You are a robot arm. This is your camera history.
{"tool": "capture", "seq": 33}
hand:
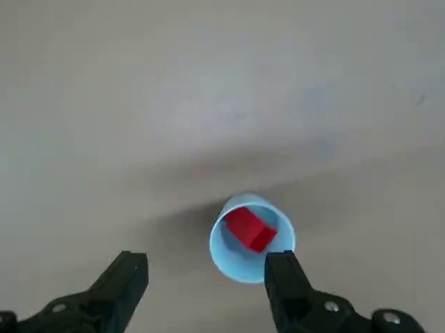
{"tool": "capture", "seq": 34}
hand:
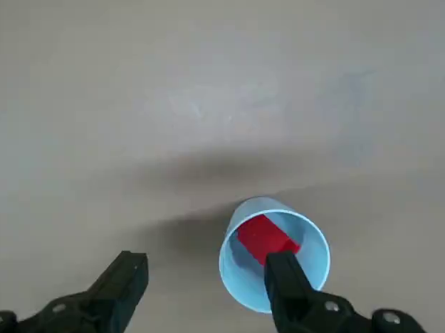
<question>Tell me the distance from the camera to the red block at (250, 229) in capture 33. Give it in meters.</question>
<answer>Close to 0.273 meters.</answer>
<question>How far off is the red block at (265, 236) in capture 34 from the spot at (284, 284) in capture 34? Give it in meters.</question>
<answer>About 0.111 meters, straight-line.</answer>
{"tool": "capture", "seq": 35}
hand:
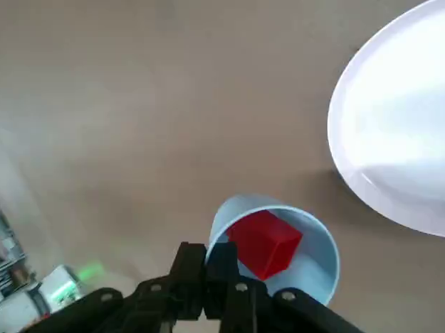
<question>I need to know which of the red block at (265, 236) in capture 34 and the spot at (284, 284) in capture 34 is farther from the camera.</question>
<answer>The more distant is the red block at (265, 236) in capture 34.</answer>
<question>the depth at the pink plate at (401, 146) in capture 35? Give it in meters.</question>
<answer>Somewhere near 0.234 meters.</answer>
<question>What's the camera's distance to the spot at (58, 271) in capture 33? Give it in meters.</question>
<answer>The camera is 0.335 meters from the spot at (58, 271) in capture 33.</answer>
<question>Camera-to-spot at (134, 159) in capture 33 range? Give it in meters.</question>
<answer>About 0.317 meters.</answer>
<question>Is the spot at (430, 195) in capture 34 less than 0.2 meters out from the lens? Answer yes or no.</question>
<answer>No</answer>
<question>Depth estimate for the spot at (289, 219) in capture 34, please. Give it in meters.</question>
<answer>Approximately 0.252 meters.</answer>
